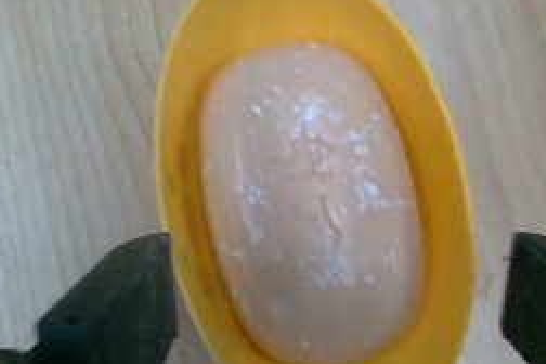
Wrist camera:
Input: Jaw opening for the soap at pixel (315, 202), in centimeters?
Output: roughly 5.9 cm
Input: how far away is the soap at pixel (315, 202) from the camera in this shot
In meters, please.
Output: roughly 0.131 m
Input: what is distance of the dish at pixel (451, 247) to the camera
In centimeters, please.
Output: roughly 13.2 cm
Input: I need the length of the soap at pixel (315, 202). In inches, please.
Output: roughly 3.7 in
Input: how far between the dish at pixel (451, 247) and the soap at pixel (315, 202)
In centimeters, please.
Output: roughly 4.0 cm
